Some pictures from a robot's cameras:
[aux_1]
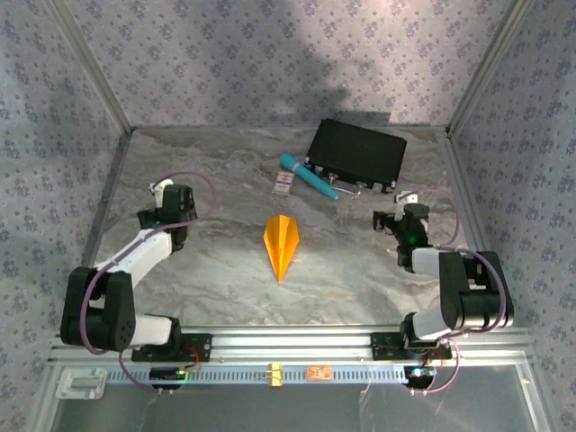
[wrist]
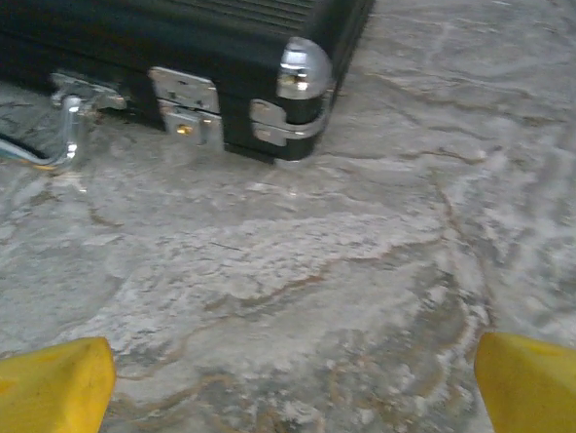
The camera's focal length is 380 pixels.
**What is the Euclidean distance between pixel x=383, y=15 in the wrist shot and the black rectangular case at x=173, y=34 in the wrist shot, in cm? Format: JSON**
{"estimate_cm": 17.9}

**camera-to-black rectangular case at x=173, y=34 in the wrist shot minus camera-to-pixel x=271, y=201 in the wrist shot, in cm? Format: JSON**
{"estimate_cm": -3.9}

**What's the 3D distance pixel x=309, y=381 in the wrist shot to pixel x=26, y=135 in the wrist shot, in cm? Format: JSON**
{"estimate_cm": 17.8}

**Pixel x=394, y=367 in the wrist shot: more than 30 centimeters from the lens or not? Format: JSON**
{"estimate": false}

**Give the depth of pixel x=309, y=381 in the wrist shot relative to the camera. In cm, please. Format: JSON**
{"estimate_cm": 13.7}

